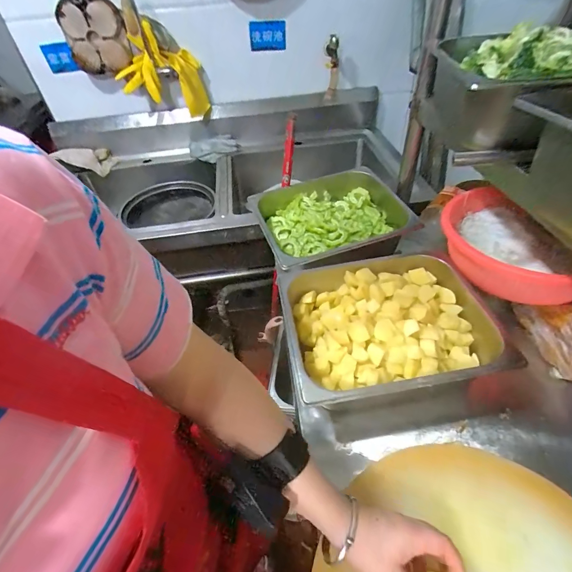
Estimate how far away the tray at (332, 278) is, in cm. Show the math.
Edges: (293, 388), (521, 354)
Real size ≈ 37.5 cm
Size in pixels = √((521 − 293)² + (388 − 354)²) = 231 px
Focal length ≈ 330 px
Distance = focal length × real size ÷ size in pixels = 330 × 37.5 ÷ 231 = 53.6 cm
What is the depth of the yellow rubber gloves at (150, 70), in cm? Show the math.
Edges: (115, 75), (211, 109)
Real size ≈ 34.8 cm
Size in pixels = √((211 − 115)² + (109 − 75)²) = 102 px
Distance = focal length × real size ÷ size in pixels = 330 × 34.8 ÷ 102 = 112.6 cm
